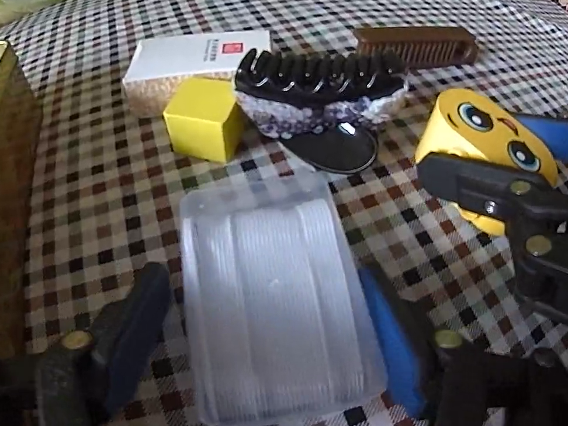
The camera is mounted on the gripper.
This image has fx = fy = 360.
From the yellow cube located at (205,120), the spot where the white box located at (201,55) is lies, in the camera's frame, 7 mm to the left, 38 mm up and 29 mm forward.
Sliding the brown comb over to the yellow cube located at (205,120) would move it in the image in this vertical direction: down.
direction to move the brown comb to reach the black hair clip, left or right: left
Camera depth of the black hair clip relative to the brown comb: closer.
